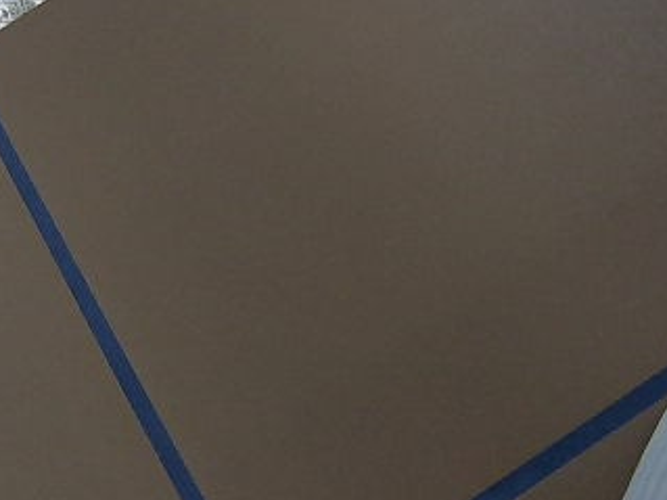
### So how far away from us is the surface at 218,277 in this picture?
Approximately 52.3 centimeters

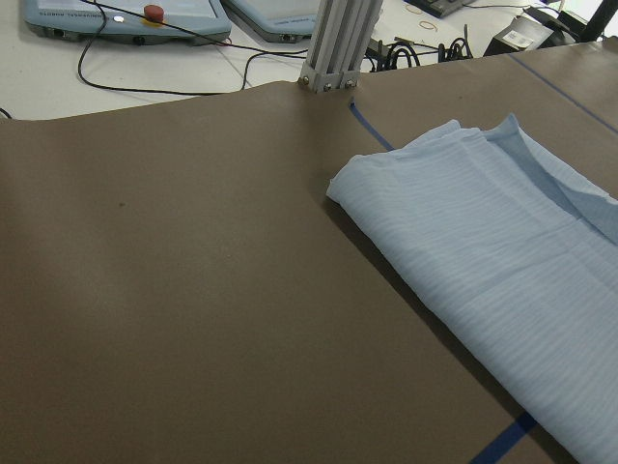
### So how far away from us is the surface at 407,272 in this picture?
Approximately 35.2 centimeters

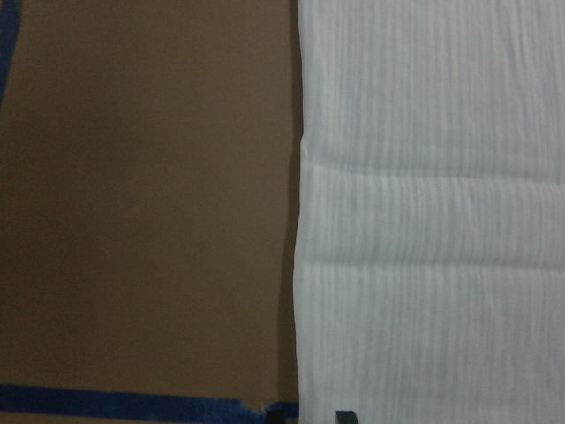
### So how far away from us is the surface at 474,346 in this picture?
Approximately 17.8 centimeters

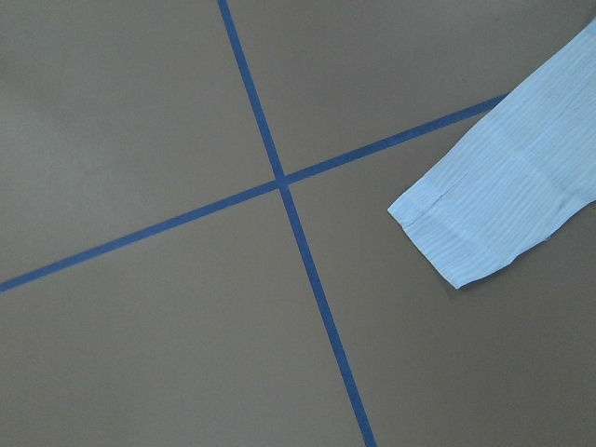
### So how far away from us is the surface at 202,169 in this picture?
Approximately 45.8 centimeters

